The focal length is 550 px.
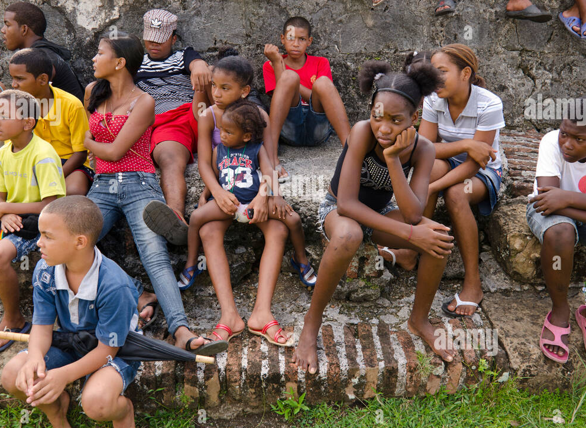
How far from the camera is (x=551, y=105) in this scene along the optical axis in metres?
4.37

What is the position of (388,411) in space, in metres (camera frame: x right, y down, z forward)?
(0.46, 0.95, 2.64)

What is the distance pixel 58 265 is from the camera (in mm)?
2308

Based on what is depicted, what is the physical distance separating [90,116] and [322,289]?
185 cm

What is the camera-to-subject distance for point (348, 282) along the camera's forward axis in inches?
124

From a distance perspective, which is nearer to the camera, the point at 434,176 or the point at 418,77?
the point at 418,77

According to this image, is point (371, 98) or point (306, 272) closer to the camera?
point (371, 98)

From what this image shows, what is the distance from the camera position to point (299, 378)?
8.76 ft

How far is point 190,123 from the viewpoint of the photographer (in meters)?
3.79

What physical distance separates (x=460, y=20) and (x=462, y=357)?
9.05ft

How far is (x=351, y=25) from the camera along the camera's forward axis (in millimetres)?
4296

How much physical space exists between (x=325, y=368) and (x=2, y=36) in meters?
3.52

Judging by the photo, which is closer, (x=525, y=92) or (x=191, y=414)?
(x=191, y=414)

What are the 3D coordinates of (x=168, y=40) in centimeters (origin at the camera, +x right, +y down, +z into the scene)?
(-90, -126, 400)

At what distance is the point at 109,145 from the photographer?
10.3 feet

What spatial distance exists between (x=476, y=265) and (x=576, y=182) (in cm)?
69

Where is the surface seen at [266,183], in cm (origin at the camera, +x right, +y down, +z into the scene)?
(-15, -17, 311)

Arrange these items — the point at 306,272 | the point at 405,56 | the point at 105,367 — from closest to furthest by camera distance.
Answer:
the point at 105,367 < the point at 306,272 < the point at 405,56

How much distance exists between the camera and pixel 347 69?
435 centimetres

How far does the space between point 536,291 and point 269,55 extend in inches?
88.8

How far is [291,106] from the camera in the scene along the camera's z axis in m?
3.73

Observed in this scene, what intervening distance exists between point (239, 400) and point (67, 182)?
1666 mm

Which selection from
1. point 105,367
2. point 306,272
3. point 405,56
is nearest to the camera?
point 105,367
